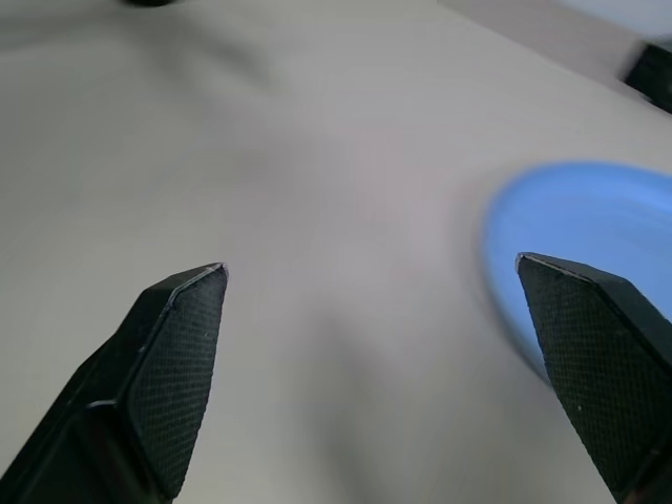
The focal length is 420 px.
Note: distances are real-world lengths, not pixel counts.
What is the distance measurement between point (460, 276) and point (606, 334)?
0.494ft

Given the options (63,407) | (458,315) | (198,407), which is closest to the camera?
(63,407)

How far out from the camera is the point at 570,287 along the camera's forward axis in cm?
8.0

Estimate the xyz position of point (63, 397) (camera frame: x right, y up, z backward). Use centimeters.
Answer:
(-3.8, -2.1, -5.8)

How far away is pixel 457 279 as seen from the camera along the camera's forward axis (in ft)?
0.713

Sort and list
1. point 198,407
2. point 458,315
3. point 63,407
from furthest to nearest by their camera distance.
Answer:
point 458,315, point 198,407, point 63,407

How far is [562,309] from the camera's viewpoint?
0.272 feet

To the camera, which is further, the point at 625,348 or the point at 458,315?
the point at 458,315

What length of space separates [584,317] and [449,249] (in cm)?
15.5

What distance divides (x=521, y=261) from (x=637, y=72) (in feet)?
1.189

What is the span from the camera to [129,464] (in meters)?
0.061

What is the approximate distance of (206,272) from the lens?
9.2 centimetres

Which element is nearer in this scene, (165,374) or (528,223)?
(165,374)

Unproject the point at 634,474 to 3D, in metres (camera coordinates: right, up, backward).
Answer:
(0.047, -0.035, -0.064)

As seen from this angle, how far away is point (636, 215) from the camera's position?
250 mm

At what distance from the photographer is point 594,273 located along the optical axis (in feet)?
0.256

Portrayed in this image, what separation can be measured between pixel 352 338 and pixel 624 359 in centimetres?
13.1

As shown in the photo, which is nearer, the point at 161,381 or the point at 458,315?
the point at 161,381

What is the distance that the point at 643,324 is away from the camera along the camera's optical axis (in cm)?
6.4

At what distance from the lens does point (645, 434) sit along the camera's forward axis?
0.062 m

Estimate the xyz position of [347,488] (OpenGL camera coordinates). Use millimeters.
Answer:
(6, -89, -154)
